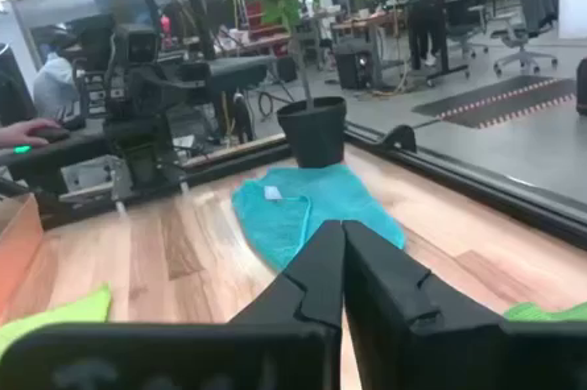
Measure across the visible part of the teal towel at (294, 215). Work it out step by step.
Physical size ≈ 17.3 cm
Edges: (242, 225), (376, 201)
Size in pixels = √((376 − 242)² + (225 − 201)²) = 136 px
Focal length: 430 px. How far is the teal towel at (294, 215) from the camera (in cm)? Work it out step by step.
Depth = focal length × physical size ÷ size in pixels = 430 × 17.3 ÷ 136 = 54.7 cm
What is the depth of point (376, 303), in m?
0.073
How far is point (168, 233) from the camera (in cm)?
58.0
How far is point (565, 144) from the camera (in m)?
2.812
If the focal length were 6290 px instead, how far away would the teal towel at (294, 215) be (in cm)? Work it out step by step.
Depth = focal length × physical size ÷ size in pixels = 6290 × 17.3 ÷ 136 = 800.1 cm
